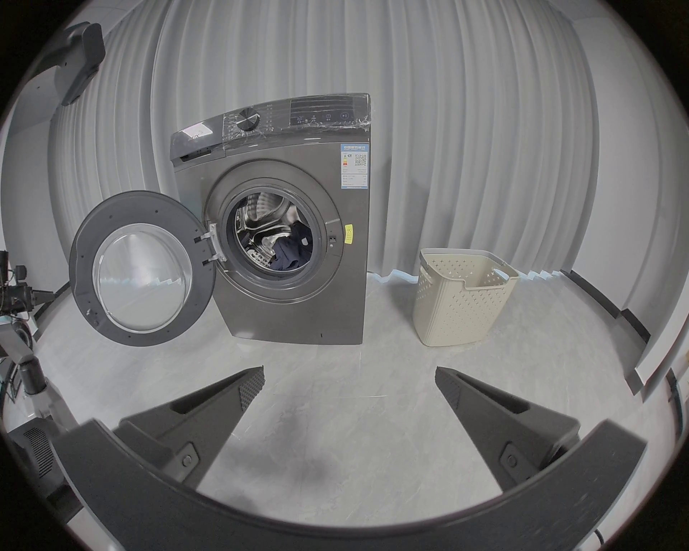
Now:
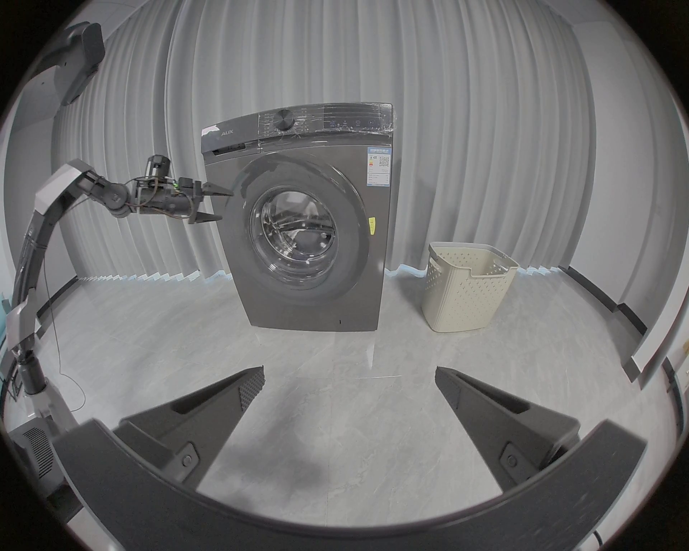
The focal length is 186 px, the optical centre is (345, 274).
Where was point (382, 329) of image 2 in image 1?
[368, 342]
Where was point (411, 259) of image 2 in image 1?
[404, 265]
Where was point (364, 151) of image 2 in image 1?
[337, 149]
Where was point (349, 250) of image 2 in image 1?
[325, 260]
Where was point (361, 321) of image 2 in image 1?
[345, 334]
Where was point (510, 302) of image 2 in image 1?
[509, 311]
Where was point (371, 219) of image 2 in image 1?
[348, 225]
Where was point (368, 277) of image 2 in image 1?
[348, 287]
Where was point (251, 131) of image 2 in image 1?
[217, 134]
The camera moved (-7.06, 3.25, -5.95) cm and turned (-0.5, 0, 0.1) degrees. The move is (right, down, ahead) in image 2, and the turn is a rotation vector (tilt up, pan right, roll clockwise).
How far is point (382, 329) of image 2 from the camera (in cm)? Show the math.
Match in image 1: (368, 342)
Lens distortion: small
With the camera's turn undone = (368, 342) rotated by (0.5, 0, -0.1) degrees = (368, 340)
Parallax in x = 368 − 382 = -14 px
Pixels from centre = 368 − 345 = 23 px
Depth = (focal length × move right − pixels from centre × move ahead) / parallax = (186 × (-7.06) − 23 × (-5.95)) / (-14) = (-1313.16 − (-136.85)) / (-14) = -1176.31 / (-14) = 84.0 cm
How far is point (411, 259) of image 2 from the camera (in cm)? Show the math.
Match in image 1: (404, 265)
Lens distortion: small
With the camera's turn undone = (404, 265) rotated by (0.5, 0, -0.1) degrees = (404, 263)
Parallax in x = 404 − 411 = -7 px, too small to triangulate
Estimated depth ≈ 127.1 cm
